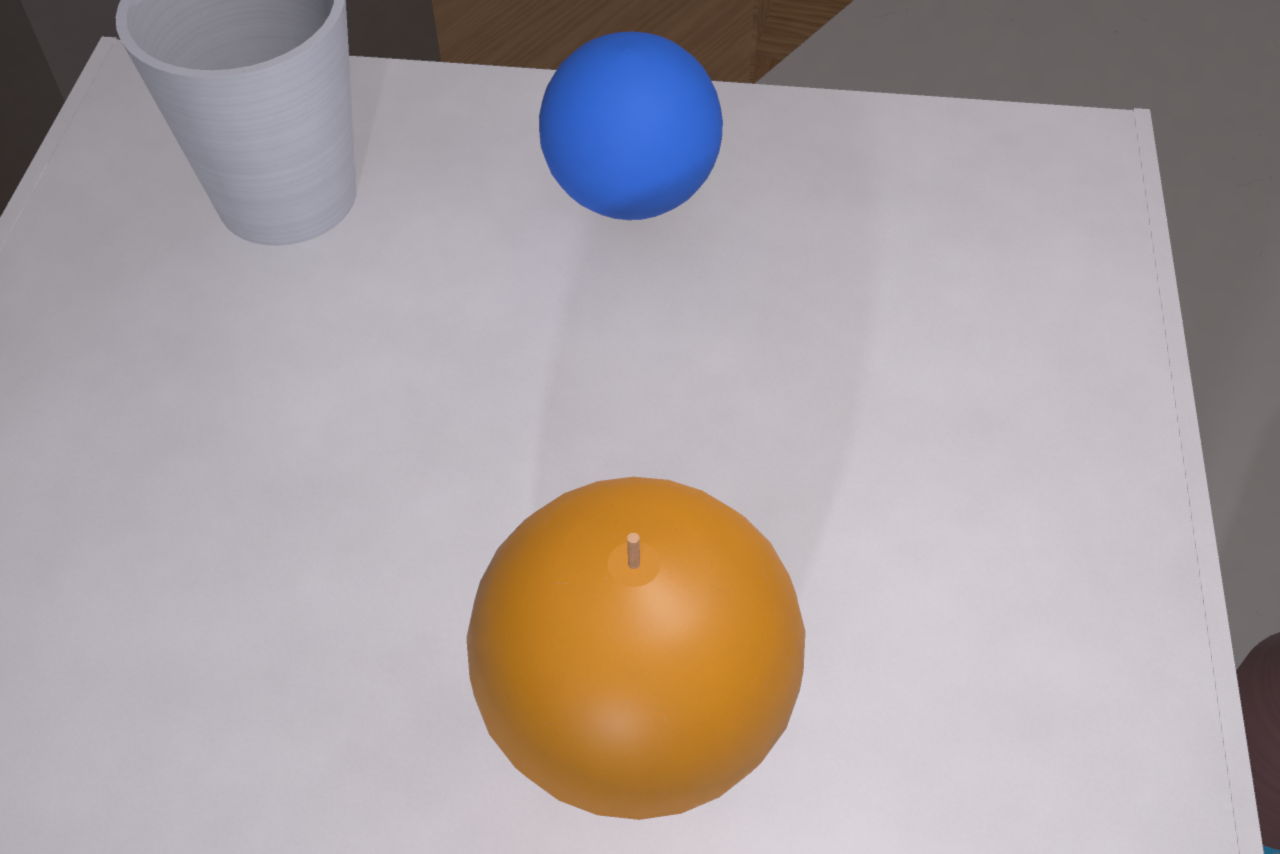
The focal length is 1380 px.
Pixel (514, 389) — depth? 16.1 inches.
Please report the distance between the lens and the ball @ (630, 125). 16.0 inches.
Camera-to-pixel (384, 258) range? 17.3 inches.
Please report the distance between the lens and the cup @ (257, 114). 15.5 inches.
What's the camera depth reading for pixel (1039, 367)? 16.2 inches.
